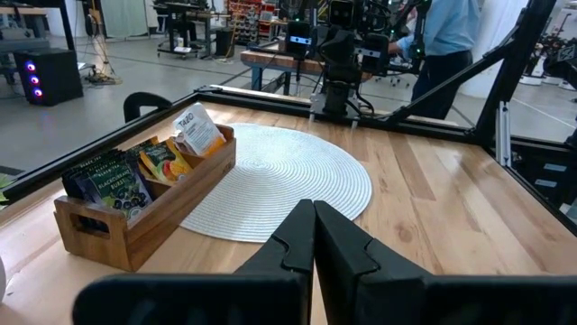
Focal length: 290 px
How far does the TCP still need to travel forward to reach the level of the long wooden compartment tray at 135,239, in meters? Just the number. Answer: 0.142
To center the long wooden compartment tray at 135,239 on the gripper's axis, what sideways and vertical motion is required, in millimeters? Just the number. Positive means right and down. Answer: (-160, 107)
